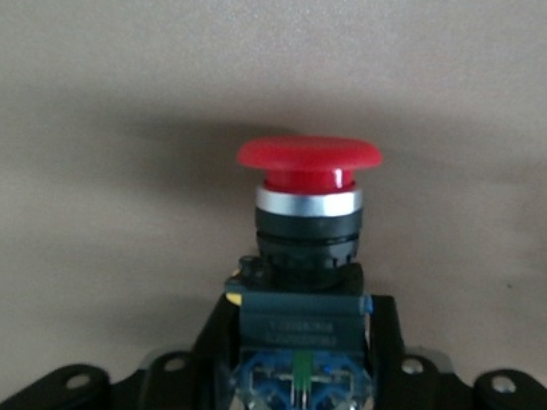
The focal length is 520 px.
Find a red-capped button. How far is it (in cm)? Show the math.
Location: (301, 163)
Edges: (245, 165), (373, 165)
Span in the image = 373 − 245 = 128 px
Real span ≈ 3.6 cm
Distance from the camera = focal length × real span / span in the image = 520 × 3.6 / 128 = 14.6 cm
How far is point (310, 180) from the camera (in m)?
0.141
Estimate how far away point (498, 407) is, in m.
0.101
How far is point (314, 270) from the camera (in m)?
0.140
